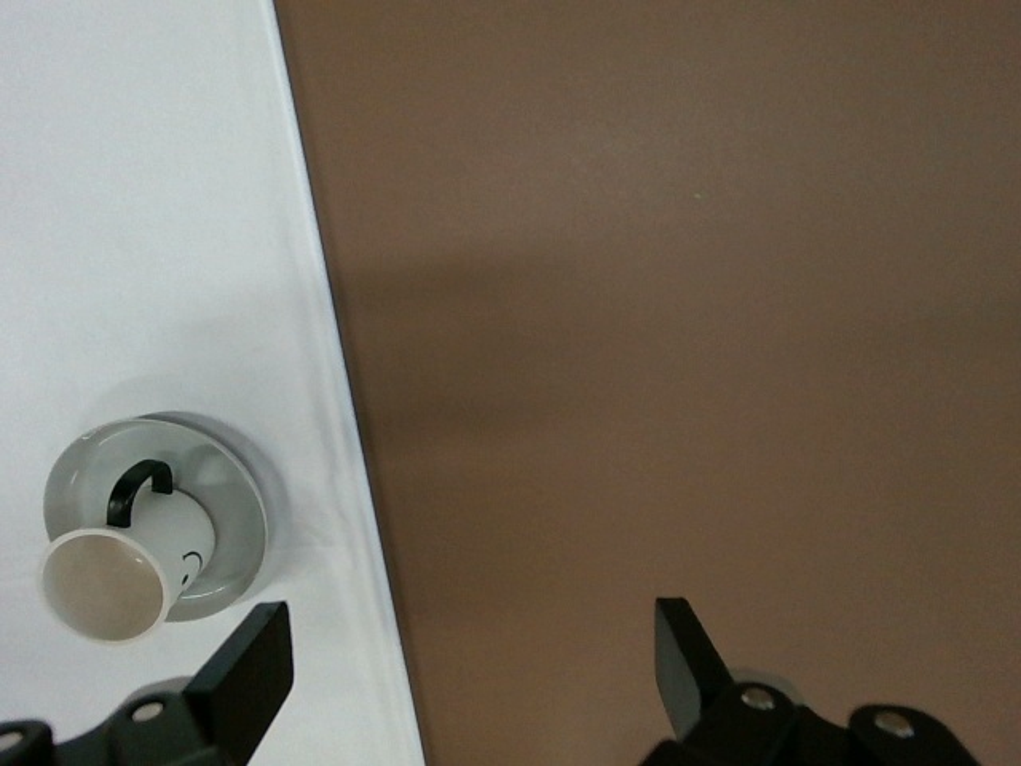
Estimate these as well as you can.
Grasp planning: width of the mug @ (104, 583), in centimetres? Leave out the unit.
7.5
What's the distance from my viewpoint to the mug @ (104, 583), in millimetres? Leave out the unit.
453
